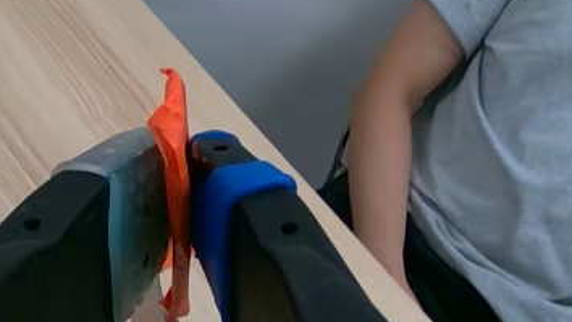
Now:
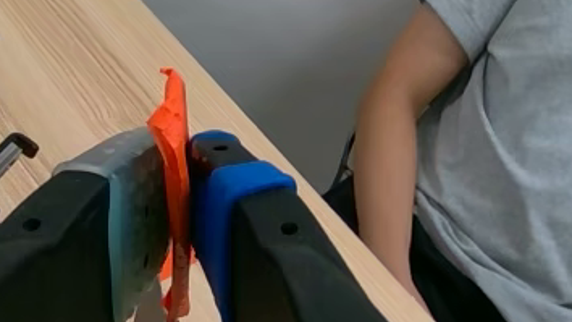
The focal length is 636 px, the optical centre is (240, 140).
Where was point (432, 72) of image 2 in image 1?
[429, 67]
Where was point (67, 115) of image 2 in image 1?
[61, 109]
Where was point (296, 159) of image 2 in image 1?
[292, 157]
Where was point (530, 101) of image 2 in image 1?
[527, 97]
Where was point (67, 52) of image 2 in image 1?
[61, 45]
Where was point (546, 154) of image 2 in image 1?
[543, 151]
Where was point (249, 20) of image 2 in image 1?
[246, 14]
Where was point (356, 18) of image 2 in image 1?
[353, 13]
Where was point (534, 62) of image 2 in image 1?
[531, 58]
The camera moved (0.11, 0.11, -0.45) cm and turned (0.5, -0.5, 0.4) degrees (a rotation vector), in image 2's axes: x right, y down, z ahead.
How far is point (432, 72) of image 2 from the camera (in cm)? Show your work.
Match in image 1: (429, 67)
Lens distortion: small
Corrected for the turn = (429, 67) rotated by (-0.5, 0.5, -0.4) degrees = (434, 71)
Shift in x = 434 - 432 = 2 px, too small to triangulate
Estimated depth ≈ 79.1 cm
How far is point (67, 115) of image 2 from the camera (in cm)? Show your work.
Match in image 1: (61, 109)
Lens distortion: small
Corrected for the turn = (61, 109) rotated by (-0.5, 0.5, -0.4) degrees = (67, 116)
Shift in y = 116 - 115 = 1 px, too small to triangulate
Estimated depth ≈ 54.8 cm
